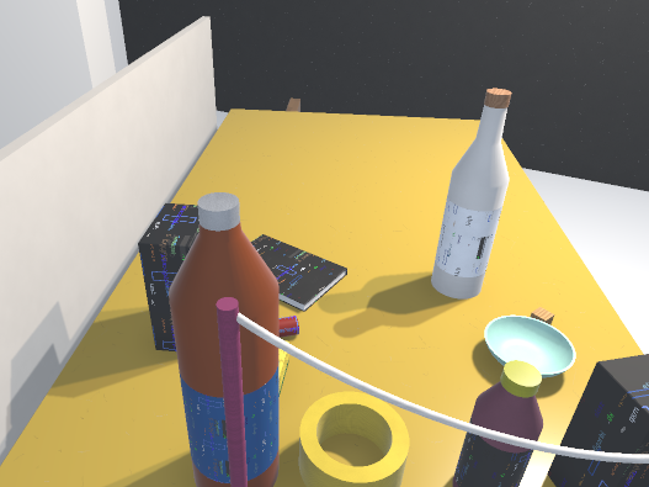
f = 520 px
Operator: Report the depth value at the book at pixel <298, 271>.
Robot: about 32.4 inches
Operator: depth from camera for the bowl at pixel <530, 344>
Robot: about 28.5 inches
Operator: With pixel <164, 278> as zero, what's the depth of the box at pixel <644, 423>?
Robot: about -7.2 inches
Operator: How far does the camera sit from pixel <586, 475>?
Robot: about 19.8 inches
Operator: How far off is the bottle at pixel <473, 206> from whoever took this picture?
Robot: about 28.6 inches
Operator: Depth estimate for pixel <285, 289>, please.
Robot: about 30.9 inches
